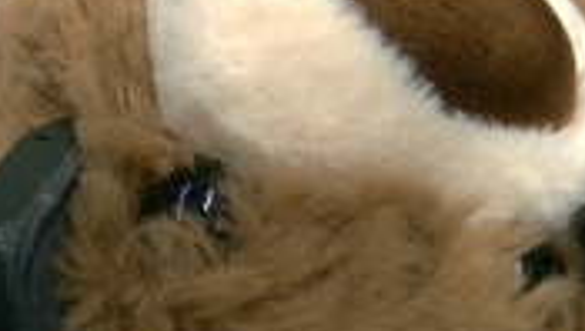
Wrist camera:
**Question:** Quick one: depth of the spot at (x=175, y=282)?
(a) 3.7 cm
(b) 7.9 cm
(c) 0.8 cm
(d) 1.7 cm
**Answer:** b

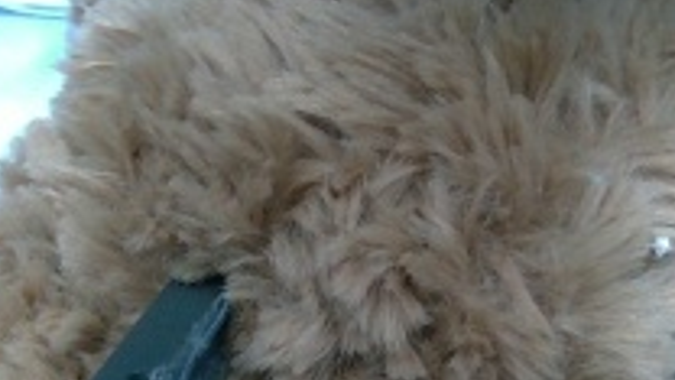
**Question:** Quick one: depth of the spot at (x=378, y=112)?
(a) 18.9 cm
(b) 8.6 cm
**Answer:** b

